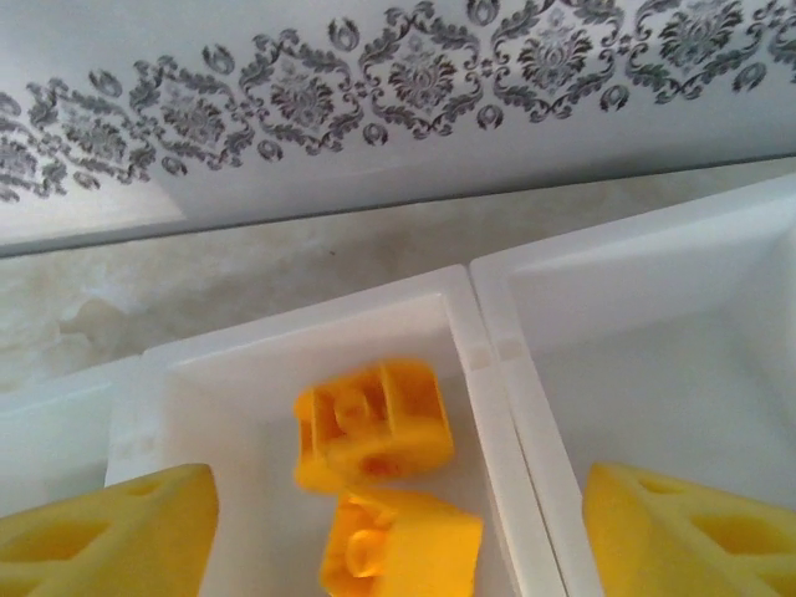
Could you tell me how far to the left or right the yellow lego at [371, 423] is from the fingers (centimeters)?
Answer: 1.0 to the left
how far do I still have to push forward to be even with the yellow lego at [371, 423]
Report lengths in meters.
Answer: 0.077
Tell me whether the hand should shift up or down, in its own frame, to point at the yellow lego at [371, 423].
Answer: down
